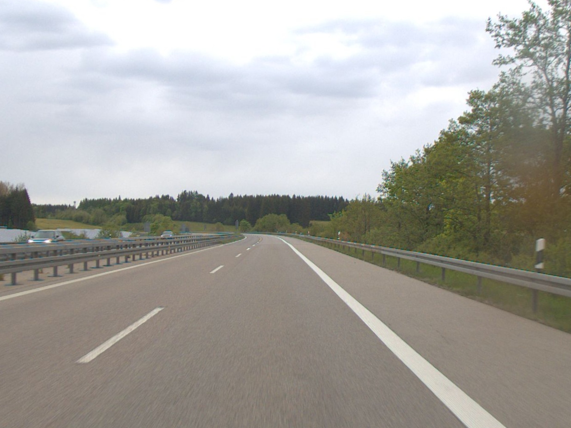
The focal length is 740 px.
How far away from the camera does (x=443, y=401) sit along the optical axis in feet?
22.2

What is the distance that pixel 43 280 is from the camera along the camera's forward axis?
74.2ft

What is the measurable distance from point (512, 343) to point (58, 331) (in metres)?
6.67

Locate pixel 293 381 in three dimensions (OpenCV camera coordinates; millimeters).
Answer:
(86, 1648, 7590)

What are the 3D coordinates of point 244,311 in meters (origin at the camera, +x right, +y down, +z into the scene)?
(-0.79, 1.78, 14.24)

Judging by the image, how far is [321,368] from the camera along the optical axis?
844cm

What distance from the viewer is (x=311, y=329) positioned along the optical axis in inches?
458

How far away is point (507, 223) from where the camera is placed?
132ft

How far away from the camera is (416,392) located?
23.4 ft

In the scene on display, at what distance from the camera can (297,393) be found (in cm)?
698

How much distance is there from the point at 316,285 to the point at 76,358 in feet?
40.7

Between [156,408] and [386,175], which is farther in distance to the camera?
[386,175]

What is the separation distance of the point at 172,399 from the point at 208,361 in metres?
1.91

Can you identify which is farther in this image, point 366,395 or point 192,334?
point 192,334

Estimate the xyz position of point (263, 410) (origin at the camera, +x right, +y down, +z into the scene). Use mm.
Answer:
(-192, 1606, 6308)

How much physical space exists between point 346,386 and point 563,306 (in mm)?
9374

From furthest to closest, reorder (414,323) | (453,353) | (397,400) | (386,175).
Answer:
(386,175) → (414,323) → (453,353) → (397,400)

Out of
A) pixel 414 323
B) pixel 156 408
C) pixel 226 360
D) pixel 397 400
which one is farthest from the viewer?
pixel 414 323

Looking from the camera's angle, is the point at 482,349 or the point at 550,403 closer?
the point at 550,403

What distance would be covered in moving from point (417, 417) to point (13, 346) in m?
5.95

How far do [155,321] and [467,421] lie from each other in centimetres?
744

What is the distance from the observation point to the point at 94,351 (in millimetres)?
9416

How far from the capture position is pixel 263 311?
558 inches
